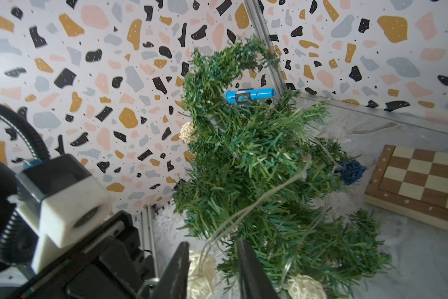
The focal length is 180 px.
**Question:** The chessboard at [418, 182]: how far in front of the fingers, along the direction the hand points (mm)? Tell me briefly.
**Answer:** 186 millimetres forward.

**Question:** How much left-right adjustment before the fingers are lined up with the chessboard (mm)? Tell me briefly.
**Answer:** I'd say 349 millimetres to the right.

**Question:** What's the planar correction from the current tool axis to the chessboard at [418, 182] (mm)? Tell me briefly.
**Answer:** Go 349 millimetres to the right and 94 millimetres down.

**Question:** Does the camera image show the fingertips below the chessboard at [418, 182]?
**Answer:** Yes.

